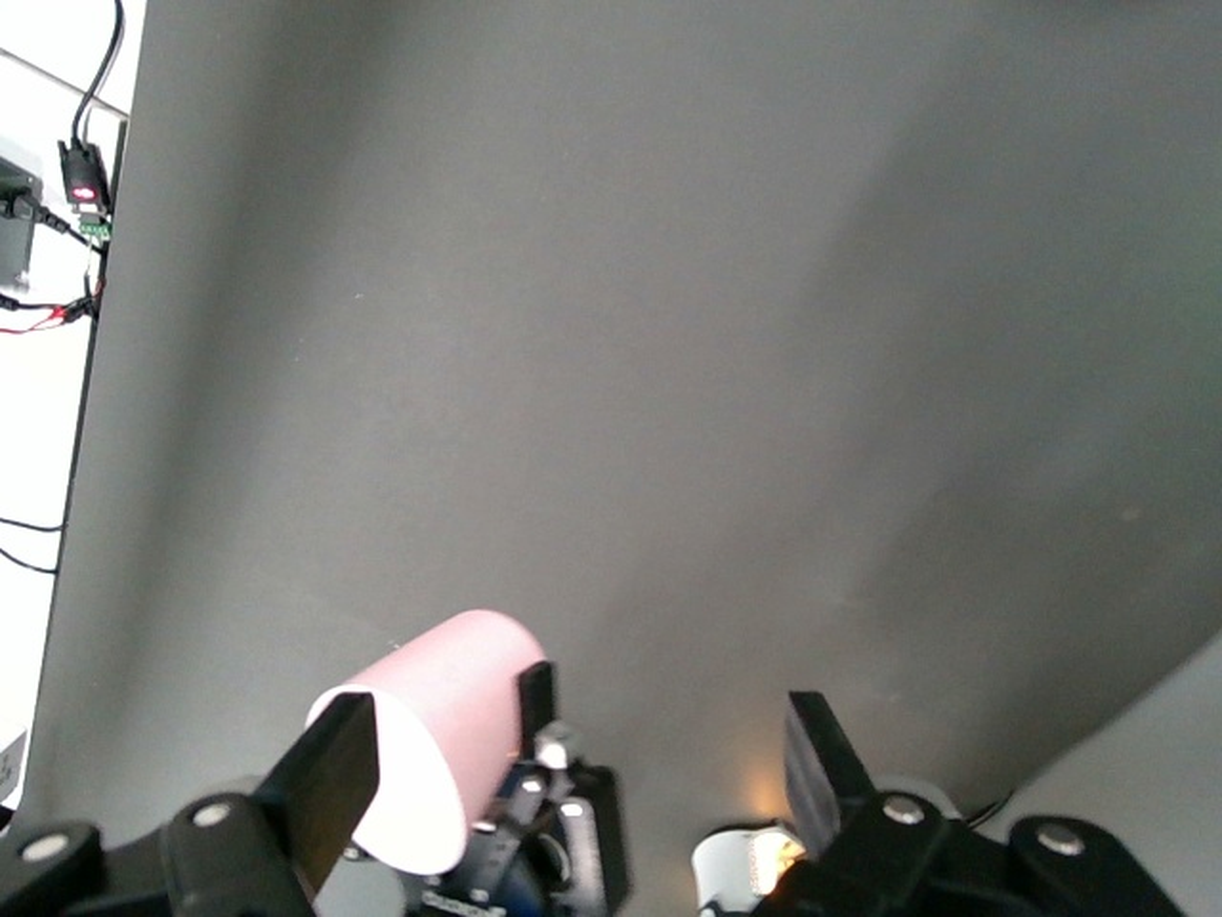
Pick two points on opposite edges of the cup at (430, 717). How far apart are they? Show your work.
Physical size ≈ 7.8 cm
Opposite edges: (391, 652), (486, 808)
Size in pixels = √((486 − 391)² + (808 − 652)²) = 183 px
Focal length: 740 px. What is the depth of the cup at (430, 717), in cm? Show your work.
Depth = focal length × physical size / size in pixels = 740 × 7.8 / 183 = 31.5 cm
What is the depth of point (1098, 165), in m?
0.591
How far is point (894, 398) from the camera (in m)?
0.700
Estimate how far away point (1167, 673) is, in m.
0.803
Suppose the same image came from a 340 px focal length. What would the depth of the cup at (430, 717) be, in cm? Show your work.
Depth = focal length × physical size / size in pixels = 340 × 7.8 / 183 = 14.5 cm
